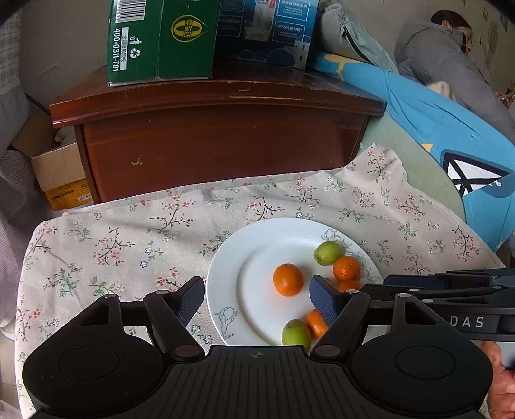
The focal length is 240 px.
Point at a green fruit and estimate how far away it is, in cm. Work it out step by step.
Position in the image: (328, 252)
Edges: (319, 245), (335, 261)
Size in pixels = √((335 - 319)² + (261 - 245)²) = 23 px
Actual size ≈ 2.7 cm
Depth = focal length · actual size / size in pixels = 240 · 2.7 / 23 = 28.2 cm
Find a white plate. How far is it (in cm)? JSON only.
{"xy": [249, 313], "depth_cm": 22.3}
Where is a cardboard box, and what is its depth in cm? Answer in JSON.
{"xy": [158, 40], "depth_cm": 17.1}
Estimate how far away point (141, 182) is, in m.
0.289
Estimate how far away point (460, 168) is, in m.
0.251
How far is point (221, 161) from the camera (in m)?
0.324
